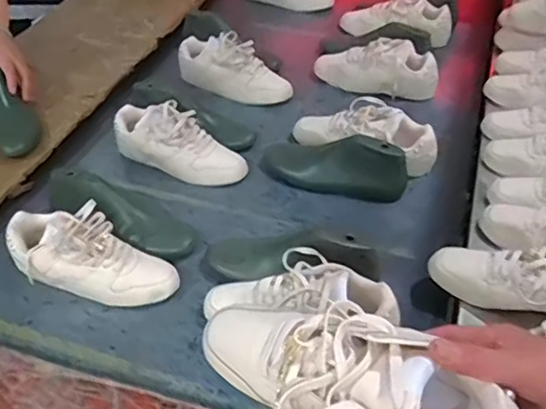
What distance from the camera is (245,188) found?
3.460ft

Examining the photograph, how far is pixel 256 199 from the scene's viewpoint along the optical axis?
1.04 m

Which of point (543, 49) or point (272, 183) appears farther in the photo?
point (543, 49)

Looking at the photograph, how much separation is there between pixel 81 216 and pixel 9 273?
16.4cm

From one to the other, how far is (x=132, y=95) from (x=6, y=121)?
0.793ft

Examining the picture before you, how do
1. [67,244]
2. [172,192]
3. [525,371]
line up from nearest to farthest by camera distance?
[525,371]
[67,244]
[172,192]

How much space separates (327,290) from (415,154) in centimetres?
43.5

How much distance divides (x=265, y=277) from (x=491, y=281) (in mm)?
313

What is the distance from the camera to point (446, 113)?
1.29 meters

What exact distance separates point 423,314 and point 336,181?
0.967 feet

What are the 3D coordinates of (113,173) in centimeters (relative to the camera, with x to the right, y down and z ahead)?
(-30.8, -6.0, 107.1)

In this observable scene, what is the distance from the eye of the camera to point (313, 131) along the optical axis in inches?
44.52

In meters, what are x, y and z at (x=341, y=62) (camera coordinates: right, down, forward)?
(0.160, -0.331, 1.296)

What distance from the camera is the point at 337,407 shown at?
0.38 metres

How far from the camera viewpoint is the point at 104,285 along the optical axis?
82.1cm

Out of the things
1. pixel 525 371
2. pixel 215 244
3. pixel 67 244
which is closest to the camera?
pixel 525 371

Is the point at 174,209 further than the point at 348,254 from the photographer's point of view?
Yes

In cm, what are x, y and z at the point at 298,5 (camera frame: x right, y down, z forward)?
(8.2, -62.9, 175.7)

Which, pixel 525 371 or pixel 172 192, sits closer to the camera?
pixel 525 371

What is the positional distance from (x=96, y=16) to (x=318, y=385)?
4.632 ft

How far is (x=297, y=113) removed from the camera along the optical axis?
4.013ft

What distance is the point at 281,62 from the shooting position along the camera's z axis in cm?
137.9

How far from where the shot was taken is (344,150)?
1.01 m
